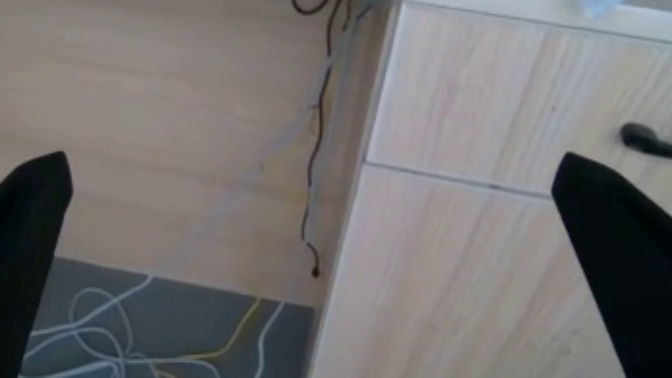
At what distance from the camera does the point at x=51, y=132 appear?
It's about 1.160 meters away.
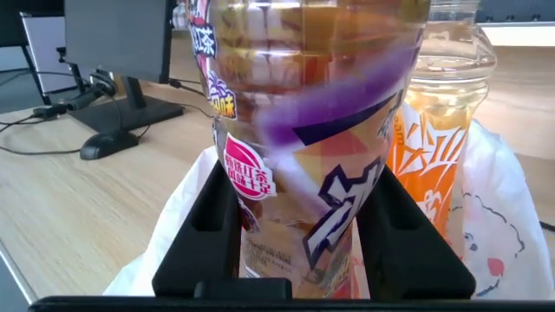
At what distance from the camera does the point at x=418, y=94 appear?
It's about 0.177 meters away.
